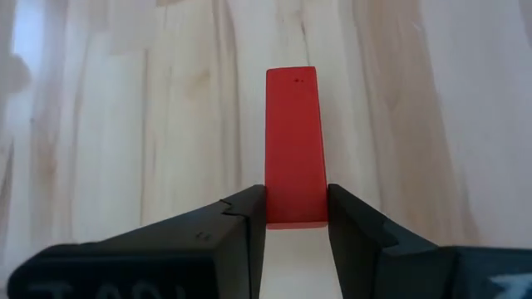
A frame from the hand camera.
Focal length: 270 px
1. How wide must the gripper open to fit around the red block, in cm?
2.4
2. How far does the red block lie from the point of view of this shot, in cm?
10.7
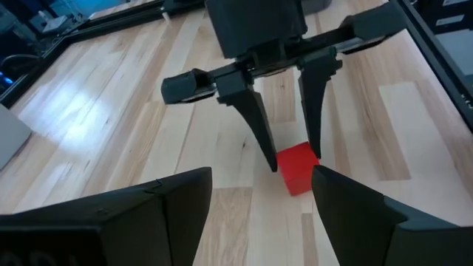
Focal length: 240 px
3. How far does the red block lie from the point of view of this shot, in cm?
19.9
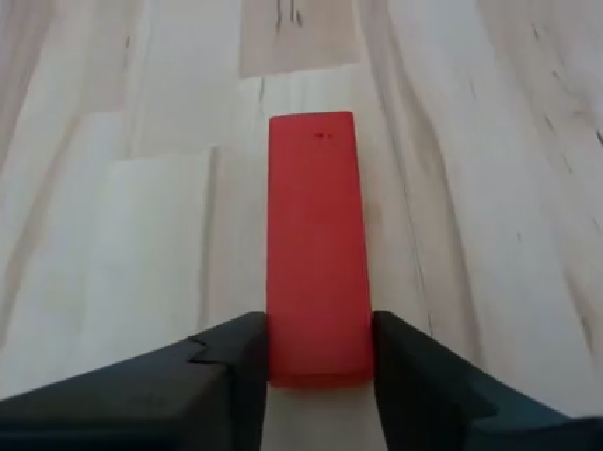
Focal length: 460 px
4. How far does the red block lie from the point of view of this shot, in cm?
11.0
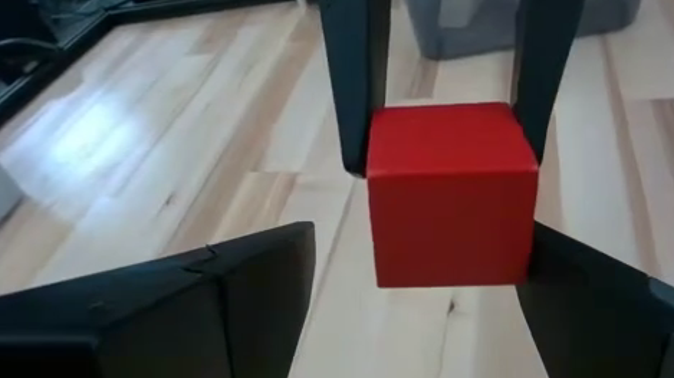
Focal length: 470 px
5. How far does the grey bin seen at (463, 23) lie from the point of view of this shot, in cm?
38.3
